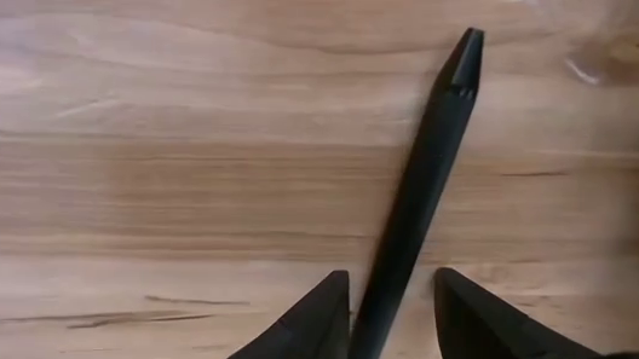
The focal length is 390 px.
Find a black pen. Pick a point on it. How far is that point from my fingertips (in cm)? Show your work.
Where the fingertips would meet: at (391, 282), depth: about 10.9 cm
Black pen: at (456, 84), depth: about 8.4 cm
Ahead = object depth - fingertip depth = 8.4 - 10.9 = -2.5 cm
Right of the fingertips: about 1.2 cm
Down from the fingertips: about -4.7 cm
Total distance = sqrt(ahead^2 + right^2 + down^2) = sqrt((-2.5)^2 + 1.2^2 + (-4.7)^2) = 5.5 cm
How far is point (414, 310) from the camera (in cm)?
11.3
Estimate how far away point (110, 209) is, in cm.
9.4
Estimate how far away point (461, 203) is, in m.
0.100
